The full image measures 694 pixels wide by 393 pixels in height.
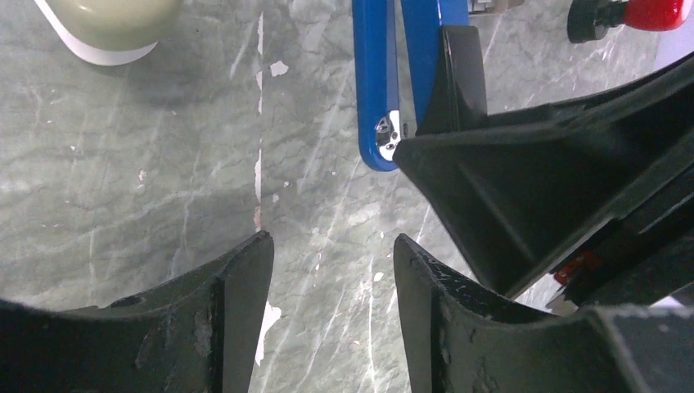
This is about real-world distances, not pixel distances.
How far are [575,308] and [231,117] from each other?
0.15m

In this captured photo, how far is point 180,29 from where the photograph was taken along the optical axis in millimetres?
132

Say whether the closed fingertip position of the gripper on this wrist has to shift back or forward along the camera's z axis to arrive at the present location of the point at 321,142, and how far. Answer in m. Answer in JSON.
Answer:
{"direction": "forward", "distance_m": 0.033}

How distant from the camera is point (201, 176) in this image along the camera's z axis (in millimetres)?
149

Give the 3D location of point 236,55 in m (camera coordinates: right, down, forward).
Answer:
(-0.046, -0.060, 0.147)

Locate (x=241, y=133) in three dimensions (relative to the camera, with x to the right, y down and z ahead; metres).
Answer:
(-0.046, -0.029, 0.156)

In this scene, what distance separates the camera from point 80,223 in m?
0.13

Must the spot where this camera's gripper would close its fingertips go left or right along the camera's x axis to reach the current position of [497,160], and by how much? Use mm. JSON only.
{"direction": "right", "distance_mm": 58}

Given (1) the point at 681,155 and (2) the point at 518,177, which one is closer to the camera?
(1) the point at 681,155

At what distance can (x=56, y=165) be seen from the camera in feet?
0.39

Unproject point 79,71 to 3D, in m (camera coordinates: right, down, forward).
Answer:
(-0.089, -0.043, 0.117)

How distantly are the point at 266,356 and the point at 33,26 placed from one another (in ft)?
0.56

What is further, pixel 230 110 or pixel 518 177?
pixel 230 110

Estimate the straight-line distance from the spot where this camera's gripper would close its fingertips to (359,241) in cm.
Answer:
6.8

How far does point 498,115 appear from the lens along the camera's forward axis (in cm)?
16.7

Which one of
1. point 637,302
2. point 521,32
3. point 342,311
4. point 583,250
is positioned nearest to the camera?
point 637,302

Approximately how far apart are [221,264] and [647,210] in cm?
11.4

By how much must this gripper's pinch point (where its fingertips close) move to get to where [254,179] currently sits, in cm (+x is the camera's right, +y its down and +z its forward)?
(-3.7, -2.6, 1.5)

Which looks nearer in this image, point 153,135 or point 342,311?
point 153,135

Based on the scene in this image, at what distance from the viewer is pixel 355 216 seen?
0.686ft

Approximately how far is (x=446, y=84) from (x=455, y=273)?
8.6 centimetres

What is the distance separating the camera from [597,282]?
0.398 feet

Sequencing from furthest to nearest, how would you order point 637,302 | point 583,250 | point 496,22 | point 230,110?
point 496,22 > point 230,110 > point 583,250 > point 637,302

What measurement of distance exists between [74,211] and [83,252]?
16mm

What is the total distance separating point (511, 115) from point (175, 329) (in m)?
0.16

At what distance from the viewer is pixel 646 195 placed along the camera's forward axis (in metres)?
0.09

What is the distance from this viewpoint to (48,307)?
0.13m
